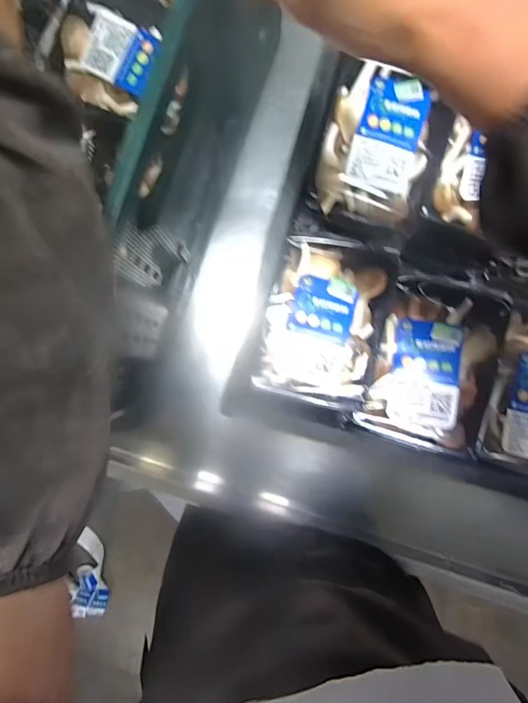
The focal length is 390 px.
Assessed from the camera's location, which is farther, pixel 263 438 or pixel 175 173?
pixel 263 438

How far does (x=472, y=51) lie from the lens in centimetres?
15.9

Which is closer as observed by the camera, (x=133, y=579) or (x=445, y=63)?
(x=445, y=63)

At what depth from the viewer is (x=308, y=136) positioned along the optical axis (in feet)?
1.11

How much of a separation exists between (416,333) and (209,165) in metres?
0.31

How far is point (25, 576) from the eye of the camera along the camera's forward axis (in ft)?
0.49

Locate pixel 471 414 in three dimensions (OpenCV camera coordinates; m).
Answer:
(0.198, 0.060, 0.370)

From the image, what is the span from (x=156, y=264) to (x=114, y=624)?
141.6cm

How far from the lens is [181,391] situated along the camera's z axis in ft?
2.63

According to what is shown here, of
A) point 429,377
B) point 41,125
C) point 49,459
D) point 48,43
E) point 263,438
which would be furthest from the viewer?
point 263,438

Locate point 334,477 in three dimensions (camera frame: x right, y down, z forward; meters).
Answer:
(0.150, 0.269, 0.828)

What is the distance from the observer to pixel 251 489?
843mm

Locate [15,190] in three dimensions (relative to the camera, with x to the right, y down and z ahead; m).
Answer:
(-0.112, -0.073, 0.176)

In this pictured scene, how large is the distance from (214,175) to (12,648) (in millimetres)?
481

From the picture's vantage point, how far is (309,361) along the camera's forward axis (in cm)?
36.7

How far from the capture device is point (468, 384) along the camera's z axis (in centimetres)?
37.3

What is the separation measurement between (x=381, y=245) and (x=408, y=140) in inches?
3.85

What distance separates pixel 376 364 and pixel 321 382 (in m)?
0.06

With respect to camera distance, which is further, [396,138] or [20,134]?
[396,138]

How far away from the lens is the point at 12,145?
0.17m

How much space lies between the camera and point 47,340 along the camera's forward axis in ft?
0.58

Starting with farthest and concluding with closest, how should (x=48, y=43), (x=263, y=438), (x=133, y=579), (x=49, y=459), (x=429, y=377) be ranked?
(x=133, y=579) → (x=263, y=438) → (x=48, y=43) → (x=429, y=377) → (x=49, y=459)

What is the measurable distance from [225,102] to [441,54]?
0.34 metres
